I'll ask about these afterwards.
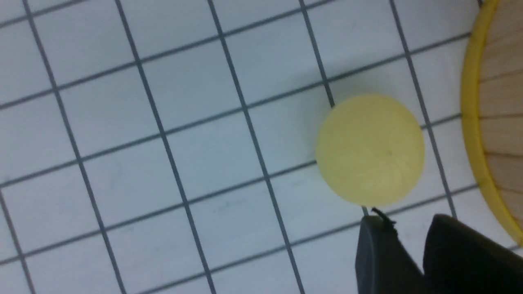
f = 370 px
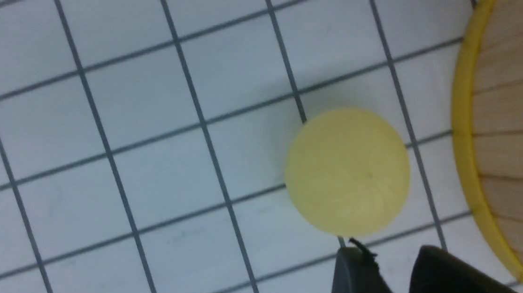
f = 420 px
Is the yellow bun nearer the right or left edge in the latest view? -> Right.
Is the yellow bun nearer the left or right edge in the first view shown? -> Right.
